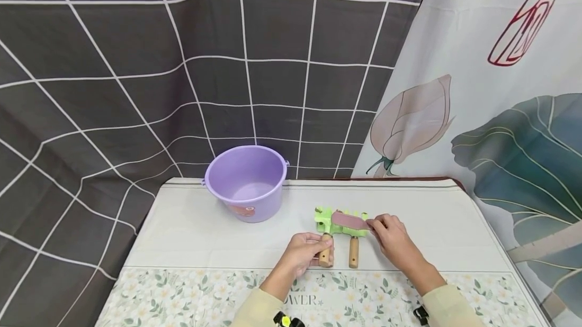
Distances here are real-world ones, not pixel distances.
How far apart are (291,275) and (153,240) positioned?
414mm

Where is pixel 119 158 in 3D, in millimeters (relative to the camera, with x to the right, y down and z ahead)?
(-399, -14, 600)

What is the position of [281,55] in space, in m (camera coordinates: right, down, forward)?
(-0.018, -0.237, 0.485)

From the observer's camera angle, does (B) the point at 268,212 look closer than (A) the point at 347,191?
Yes

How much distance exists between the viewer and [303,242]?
547 mm

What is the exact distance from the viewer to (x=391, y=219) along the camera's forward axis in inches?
22.19

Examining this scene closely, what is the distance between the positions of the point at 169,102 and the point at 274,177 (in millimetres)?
307

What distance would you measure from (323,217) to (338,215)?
0.056m

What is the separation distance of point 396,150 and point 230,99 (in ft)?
1.604

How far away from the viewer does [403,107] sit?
1.998ft

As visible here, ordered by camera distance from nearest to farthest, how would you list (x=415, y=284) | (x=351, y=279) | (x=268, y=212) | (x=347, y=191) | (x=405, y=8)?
1. (x=405, y=8)
2. (x=415, y=284)
3. (x=351, y=279)
4. (x=268, y=212)
5. (x=347, y=191)

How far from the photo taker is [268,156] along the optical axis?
664mm

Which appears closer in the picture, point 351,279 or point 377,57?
point 377,57

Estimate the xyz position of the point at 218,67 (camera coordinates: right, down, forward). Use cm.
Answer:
(-14.9, -22.0, 51.3)

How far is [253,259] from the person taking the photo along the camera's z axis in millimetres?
662

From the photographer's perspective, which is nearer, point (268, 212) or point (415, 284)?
point (415, 284)

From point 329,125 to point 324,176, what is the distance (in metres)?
0.238

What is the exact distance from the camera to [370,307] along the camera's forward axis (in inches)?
22.68

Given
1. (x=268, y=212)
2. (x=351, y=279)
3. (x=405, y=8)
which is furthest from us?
(x=268, y=212)

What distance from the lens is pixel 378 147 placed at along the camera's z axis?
2.378ft

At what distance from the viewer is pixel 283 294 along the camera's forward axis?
1.583ft

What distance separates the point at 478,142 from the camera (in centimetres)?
68.8

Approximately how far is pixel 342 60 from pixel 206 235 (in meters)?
0.604
